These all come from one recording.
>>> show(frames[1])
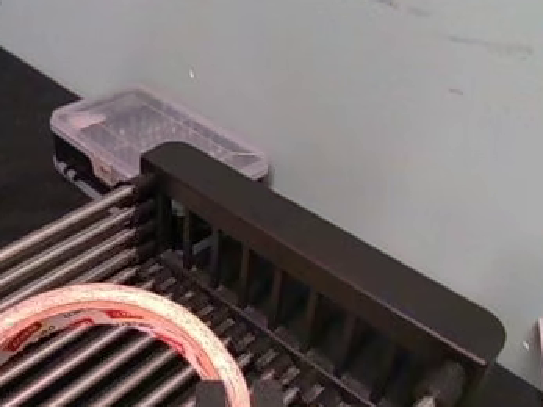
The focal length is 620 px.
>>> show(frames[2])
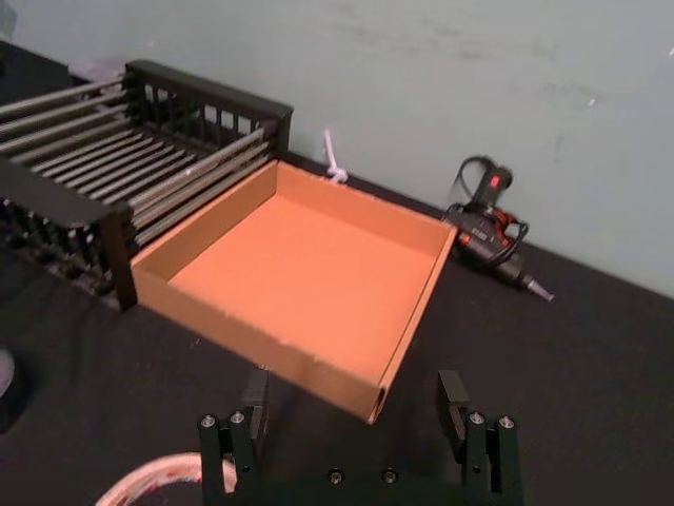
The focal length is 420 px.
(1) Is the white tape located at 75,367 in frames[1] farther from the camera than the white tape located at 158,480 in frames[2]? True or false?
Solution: true
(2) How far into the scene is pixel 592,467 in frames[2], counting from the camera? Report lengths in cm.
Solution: 26.3 centimetres
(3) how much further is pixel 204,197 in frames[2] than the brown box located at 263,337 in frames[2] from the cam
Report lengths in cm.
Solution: 8.9 centimetres
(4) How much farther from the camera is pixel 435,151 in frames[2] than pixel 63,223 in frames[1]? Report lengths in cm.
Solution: 14.5 centimetres
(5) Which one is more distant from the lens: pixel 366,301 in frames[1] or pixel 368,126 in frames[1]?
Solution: pixel 368,126 in frames[1]
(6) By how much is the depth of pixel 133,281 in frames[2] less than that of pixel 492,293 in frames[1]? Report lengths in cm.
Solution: 6.2 centimetres
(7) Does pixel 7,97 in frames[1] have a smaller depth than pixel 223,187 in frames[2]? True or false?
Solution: false
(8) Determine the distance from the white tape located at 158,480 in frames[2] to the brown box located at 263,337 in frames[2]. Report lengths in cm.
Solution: 9.5 centimetres
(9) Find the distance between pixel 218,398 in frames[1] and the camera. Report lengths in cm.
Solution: 16.6 centimetres
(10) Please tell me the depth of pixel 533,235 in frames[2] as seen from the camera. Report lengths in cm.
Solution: 46.1 centimetres
